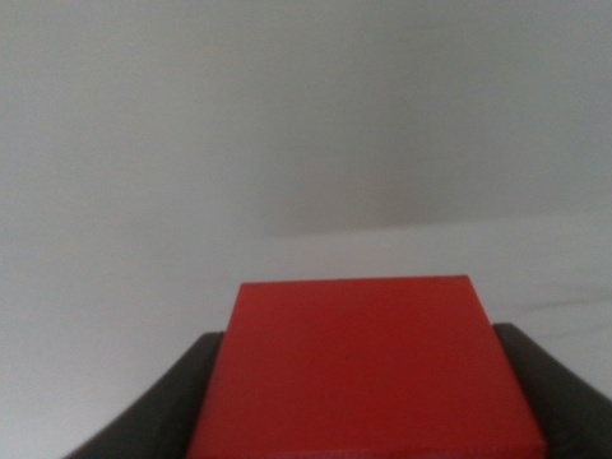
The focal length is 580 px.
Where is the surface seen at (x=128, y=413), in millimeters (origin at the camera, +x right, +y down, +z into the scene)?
(-26, 28, 89)

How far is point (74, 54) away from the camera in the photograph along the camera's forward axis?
0.526ft

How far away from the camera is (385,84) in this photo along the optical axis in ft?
0.519

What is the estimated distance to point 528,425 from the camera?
8.9 centimetres

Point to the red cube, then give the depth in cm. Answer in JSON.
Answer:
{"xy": [365, 370], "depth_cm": 9.6}

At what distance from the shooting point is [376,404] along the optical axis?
88 millimetres

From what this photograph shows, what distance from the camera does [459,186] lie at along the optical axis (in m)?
0.165

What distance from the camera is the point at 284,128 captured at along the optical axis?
0.539 feet

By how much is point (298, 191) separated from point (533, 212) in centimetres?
7.0

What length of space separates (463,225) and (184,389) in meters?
0.103

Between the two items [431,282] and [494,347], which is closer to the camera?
[494,347]

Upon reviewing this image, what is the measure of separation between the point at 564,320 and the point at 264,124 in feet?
0.366

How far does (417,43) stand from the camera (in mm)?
155

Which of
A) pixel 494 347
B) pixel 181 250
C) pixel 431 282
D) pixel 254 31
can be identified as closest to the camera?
pixel 494 347

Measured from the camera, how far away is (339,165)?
166 mm

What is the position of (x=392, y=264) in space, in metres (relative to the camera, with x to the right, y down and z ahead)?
(0.026, 0.011, 0.174)

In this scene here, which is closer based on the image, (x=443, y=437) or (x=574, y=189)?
(x=443, y=437)

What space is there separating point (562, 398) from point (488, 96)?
0.322 ft
